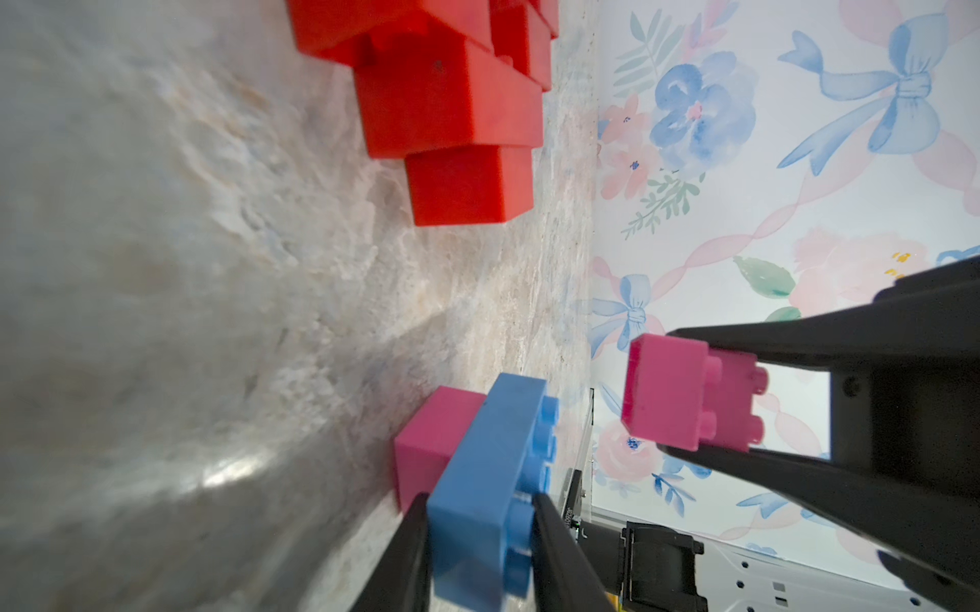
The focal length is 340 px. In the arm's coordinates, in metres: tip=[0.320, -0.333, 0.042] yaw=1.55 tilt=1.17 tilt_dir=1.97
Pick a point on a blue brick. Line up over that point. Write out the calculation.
Blue brick: at (488, 477)
Where the gripper would land: (407, 483)
Gap right in the image ≈ -0.007 m, ignoring height (the point only appears right of the landing spot because of the viewpoint)
Gap up in the image ≈ 0.013 m
Image right, in the arm's axes = (cos(yaw), sin(yaw)) = (cos(1.55), sin(1.55)) = (0.021, 1.000)
Image up, in the arm's axes = (-sin(yaw), cos(yaw)) = (-1.000, 0.021)
Move = gap right × image right + gap up × image up = -0.007 × (0.021, 1.000) + 0.013 × (-1.000, 0.021) = (-0.013, -0.007) m
New position = tip + move = (0.320, -0.333) + (-0.013, -0.007) = (0.307, -0.340) m
Length of the move = √((-0.013)² + (-0.007)²) = 0.015 m
Lined up before the move (within 0.02 m)? 0.015 < 0.02, so yes
